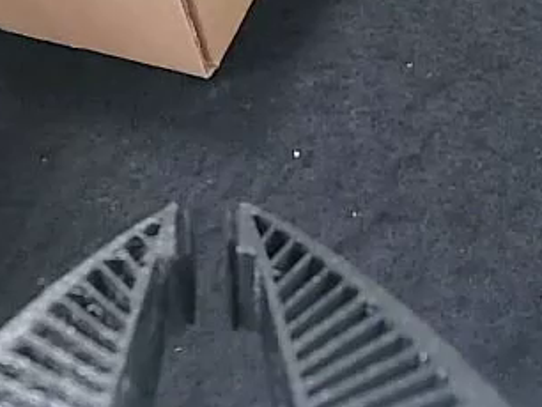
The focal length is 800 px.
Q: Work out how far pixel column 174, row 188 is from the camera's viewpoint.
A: Pixel column 174, row 188 sits about 0.240 metres away.
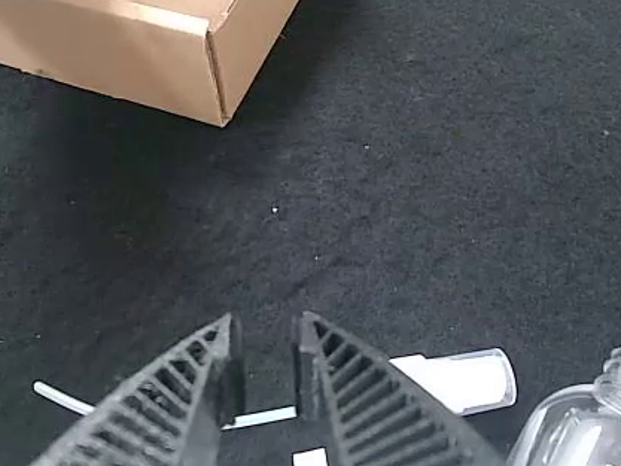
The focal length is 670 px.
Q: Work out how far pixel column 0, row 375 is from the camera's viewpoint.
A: Pixel column 0, row 375 sits about 0.229 metres away.
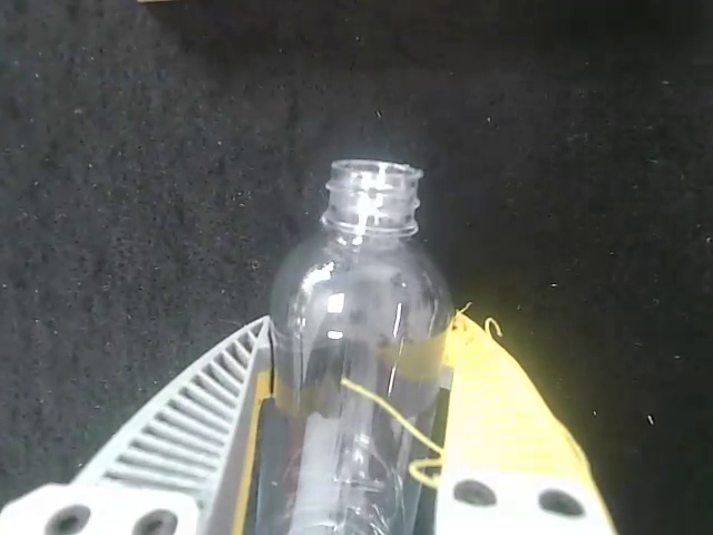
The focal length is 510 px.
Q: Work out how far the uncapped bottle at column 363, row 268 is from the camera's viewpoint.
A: The uncapped bottle at column 363, row 268 sits about 0.110 metres away.
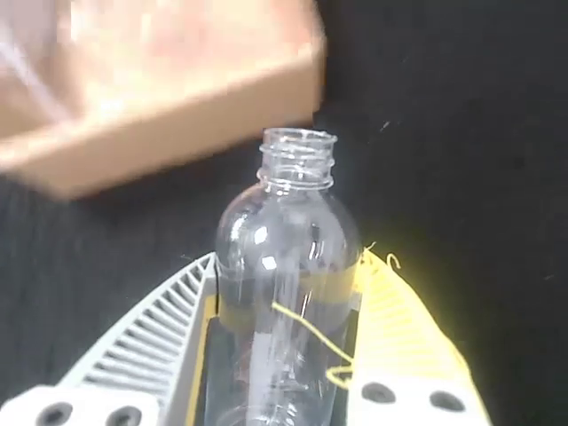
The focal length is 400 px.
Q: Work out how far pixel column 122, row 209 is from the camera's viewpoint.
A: Pixel column 122, row 209 sits about 0.240 metres away.
